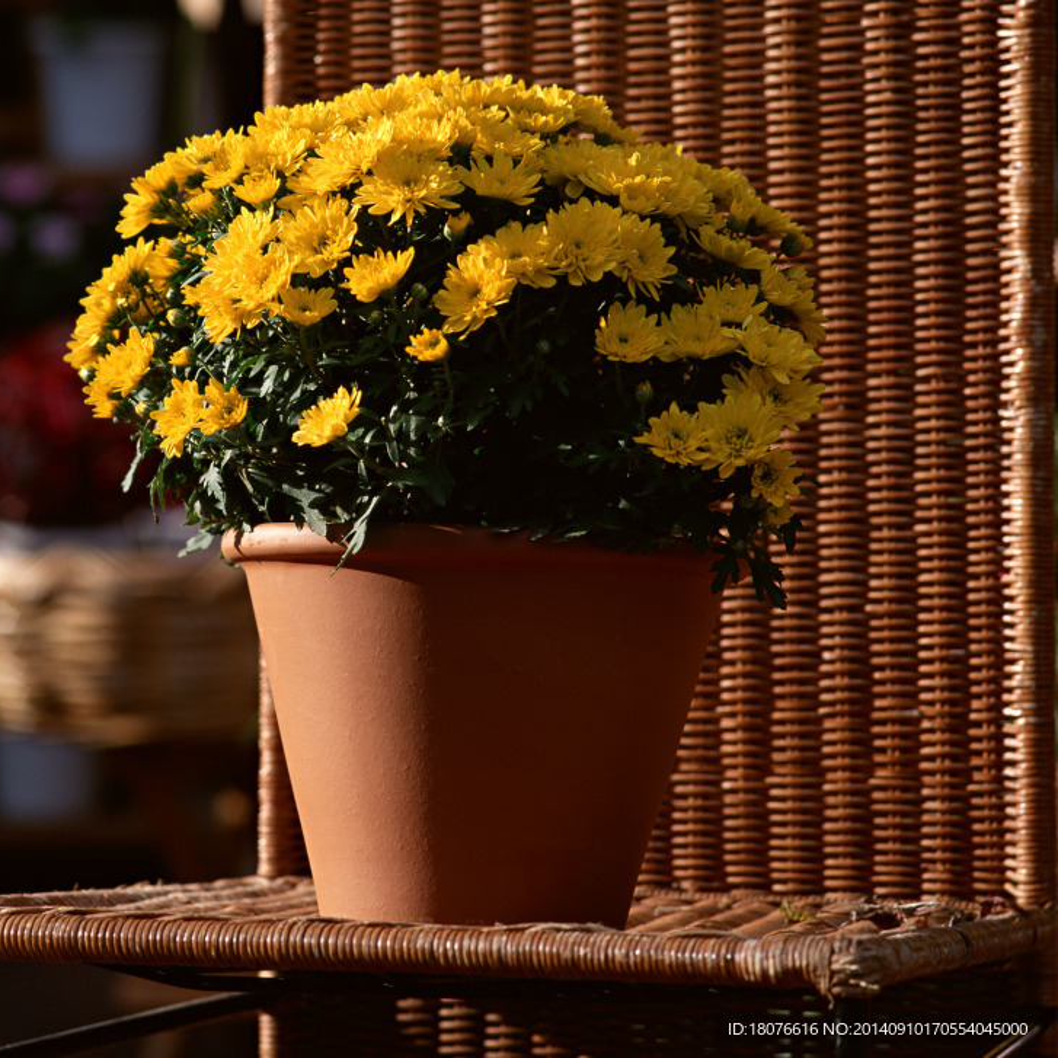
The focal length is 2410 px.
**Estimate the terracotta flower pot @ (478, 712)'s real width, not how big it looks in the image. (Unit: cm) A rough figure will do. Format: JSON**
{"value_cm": 17}

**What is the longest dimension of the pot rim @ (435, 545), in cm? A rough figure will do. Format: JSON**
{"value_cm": 20}

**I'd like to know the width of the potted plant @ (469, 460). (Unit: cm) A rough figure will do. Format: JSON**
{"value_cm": 28}

